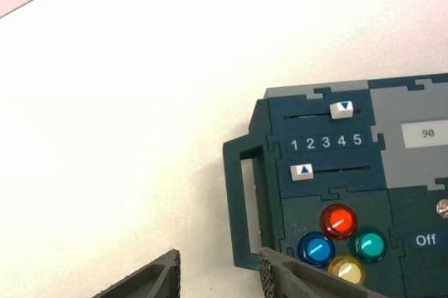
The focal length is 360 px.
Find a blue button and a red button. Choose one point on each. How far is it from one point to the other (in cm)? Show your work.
Blue button: pixel (316, 246), depth ≈ 31.3 cm
Red button: pixel (338, 217), depth ≈ 31.7 cm
Difference in the image plane ≈ 3.3 cm
Depth difference = 31.7 - 31.3 = 0.4 cm
Straight-line distance = √(difference in the image plane² + depth difference²) = √(3.3² + 0.4²) = 3.3 cm
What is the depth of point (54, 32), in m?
0.456
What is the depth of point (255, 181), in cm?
39.3
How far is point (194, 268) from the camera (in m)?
0.406
